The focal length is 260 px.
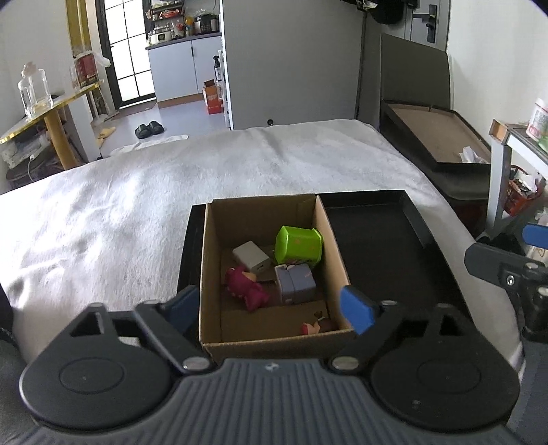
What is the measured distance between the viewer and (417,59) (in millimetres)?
689

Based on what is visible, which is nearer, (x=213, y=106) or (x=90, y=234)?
(x=90, y=234)

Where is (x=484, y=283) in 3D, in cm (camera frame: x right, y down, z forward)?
(37.2, 9.7, 31.6)

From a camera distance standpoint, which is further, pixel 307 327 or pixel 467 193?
pixel 467 193

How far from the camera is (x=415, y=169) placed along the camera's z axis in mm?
542

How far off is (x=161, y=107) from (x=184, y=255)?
2638mm

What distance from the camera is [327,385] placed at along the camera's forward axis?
0.164ft

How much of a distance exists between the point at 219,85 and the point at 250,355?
201.6 cm

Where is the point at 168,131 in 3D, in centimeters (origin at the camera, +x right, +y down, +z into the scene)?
(-83.6, -79.6, 188.3)

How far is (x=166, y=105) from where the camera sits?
2.371 metres

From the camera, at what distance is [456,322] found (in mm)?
70

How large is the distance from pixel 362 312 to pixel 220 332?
0.227m

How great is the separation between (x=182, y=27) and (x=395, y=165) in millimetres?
2735

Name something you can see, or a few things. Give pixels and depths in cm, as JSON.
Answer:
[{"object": "black tray", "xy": [387, 246], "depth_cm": 38.9}, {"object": "magenta toy", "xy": [245, 288], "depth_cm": 30.7}, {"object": "green cup", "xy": [299, 245], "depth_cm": 30.8}, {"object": "grey-lilac cube", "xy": [295, 283], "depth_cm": 30.0}, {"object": "white block", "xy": [251, 259], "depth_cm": 34.5}, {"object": "white blanket", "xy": [137, 205], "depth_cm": 50.4}]

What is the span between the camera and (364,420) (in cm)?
3.8

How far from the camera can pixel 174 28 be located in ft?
6.271

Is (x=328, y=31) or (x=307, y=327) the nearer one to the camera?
(x=307, y=327)

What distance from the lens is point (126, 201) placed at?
517 millimetres
